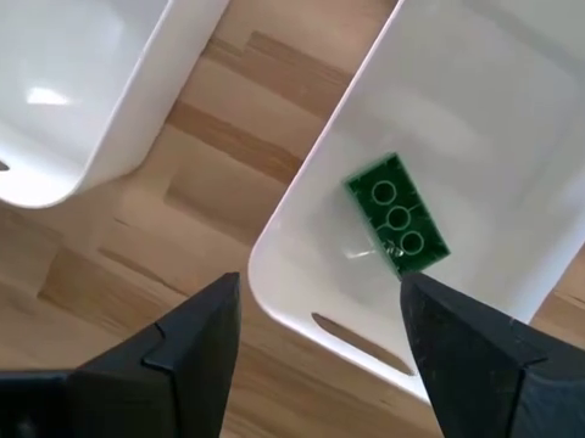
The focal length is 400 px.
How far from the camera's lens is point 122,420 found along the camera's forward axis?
0.05 metres

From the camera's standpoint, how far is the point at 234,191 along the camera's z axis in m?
0.24

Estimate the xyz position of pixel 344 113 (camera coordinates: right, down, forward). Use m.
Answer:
(0.030, -0.062, 0.234)

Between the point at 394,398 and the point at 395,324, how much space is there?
0.05 m

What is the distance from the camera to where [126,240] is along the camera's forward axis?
0.800 feet

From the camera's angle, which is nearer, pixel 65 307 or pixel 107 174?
pixel 107 174

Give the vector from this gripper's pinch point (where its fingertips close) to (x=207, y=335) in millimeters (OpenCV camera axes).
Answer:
(-25, 3, -35)

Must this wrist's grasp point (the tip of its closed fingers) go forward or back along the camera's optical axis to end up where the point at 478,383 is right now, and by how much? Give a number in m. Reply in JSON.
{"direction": "back", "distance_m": 0.039}

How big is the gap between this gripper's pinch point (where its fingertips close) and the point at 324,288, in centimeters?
14.5

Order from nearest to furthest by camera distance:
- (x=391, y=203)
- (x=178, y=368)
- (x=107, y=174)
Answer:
(x=178, y=368) < (x=107, y=174) < (x=391, y=203)

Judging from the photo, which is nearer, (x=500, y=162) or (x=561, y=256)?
(x=561, y=256)

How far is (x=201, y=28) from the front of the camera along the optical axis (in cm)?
20.2

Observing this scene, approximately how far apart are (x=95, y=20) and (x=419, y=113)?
0.20 meters

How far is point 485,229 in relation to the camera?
24.8 cm

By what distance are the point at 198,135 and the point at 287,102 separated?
57 millimetres

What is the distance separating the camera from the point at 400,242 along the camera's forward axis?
0.23 metres

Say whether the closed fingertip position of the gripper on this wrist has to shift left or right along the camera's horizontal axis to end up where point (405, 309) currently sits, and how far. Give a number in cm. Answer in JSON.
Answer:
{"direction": "right", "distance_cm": 1.9}

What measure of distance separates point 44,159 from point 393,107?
0.20m

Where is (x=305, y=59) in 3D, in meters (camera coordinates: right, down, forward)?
(0.007, -0.094, 0.232)

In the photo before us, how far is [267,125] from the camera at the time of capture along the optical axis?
237 millimetres

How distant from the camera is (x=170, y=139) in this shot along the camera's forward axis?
23.7 cm

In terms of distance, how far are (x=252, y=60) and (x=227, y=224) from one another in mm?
99

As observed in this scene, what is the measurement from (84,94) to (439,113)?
8.26 inches

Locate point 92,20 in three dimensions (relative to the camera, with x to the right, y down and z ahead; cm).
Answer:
(-11.6, -11.5, 22.5)

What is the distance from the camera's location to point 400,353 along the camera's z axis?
0.26 meters

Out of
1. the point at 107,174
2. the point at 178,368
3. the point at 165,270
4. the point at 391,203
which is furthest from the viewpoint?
the point at 165,270
